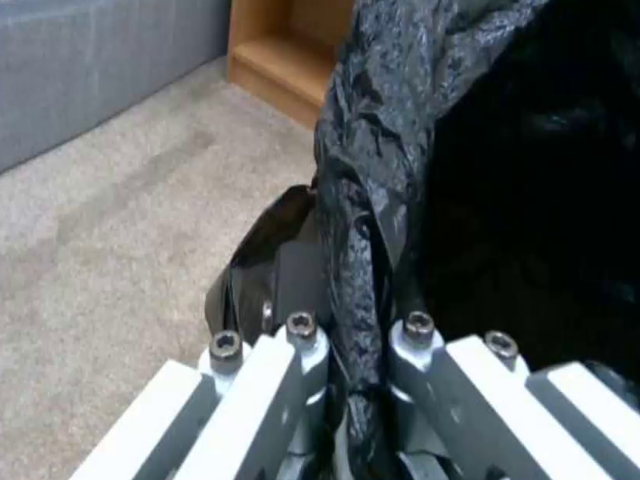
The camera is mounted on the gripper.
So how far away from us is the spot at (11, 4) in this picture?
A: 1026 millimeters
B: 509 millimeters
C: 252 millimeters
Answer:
B
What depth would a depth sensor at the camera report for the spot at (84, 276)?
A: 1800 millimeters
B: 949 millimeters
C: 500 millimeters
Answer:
C
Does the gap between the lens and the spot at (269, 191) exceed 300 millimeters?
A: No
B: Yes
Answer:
B
